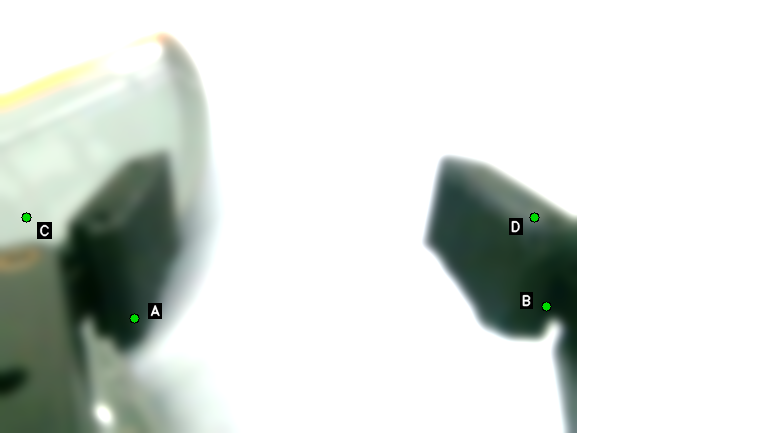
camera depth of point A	7.9cm
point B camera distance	8.0cm
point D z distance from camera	7.7cm
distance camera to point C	16.1cm
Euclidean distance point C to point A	11.5cm
